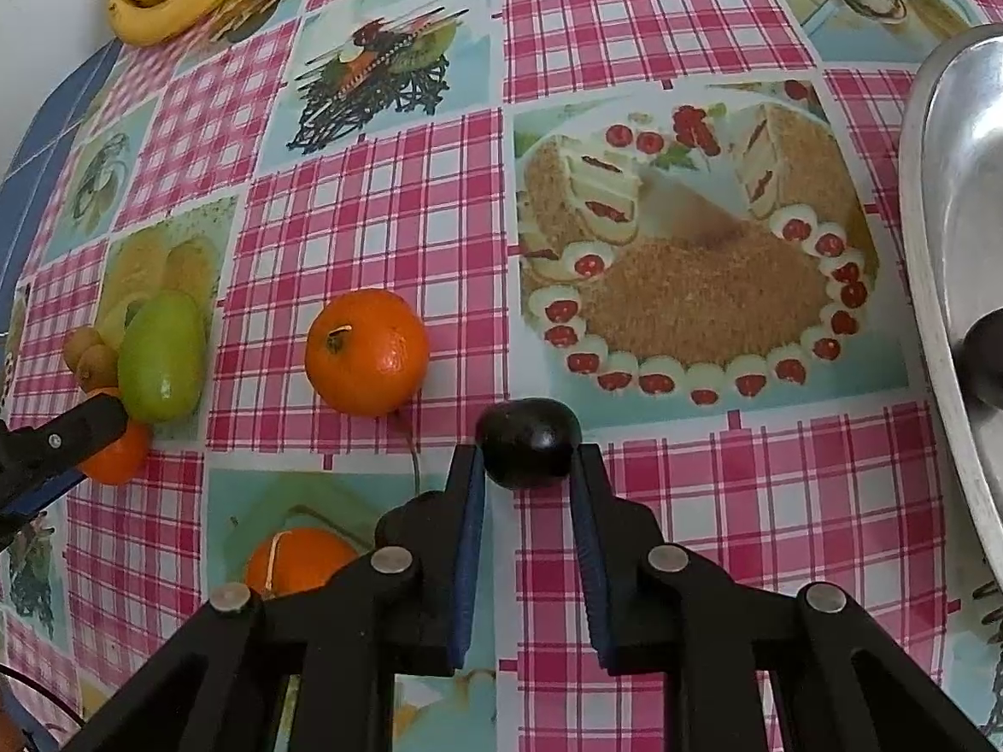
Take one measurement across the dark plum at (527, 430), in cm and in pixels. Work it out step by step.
True size ≈ 2.2 cm
Opposite edges: (525, 398), (533, 487)
Size in the image = √((533 − 525)² + (487 − 398)²) = 89 px
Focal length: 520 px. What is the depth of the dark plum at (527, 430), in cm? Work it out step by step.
Distance from the camera = focal length × true size ÷ size in the image = 520 × 2.2 ÷ 89 = 12.9 cm
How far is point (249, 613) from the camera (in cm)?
6.2
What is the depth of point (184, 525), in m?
0.16
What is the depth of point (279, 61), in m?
0.24
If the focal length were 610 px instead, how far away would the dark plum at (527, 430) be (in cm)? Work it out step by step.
Distance from the camera = focal length × true size ÷ size in the image = 610 × 2.2 ÷ 89 = 15.1 cm
